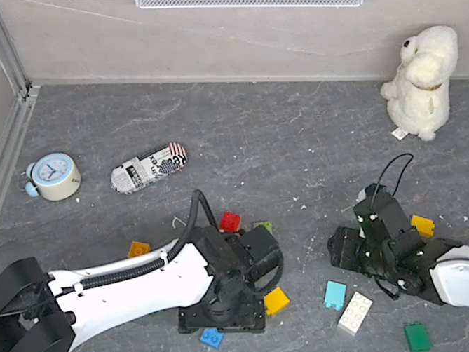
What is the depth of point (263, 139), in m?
1.124
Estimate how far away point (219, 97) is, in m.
1.211
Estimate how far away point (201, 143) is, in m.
1.119
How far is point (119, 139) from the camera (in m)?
1.129
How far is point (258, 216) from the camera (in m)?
1.000
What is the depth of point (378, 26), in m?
1.143
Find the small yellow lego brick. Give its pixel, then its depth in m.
(425, 226), 0.978 m
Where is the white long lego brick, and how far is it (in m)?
(352, 319), 0.855 m
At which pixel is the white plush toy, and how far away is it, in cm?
(418, 96), 106.6 cm
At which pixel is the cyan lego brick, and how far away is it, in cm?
(336, 292), 89.2 cm
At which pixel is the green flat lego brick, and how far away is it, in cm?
(417, 335), 84.4 cm
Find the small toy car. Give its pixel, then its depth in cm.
(137, 173), 102.6 cm
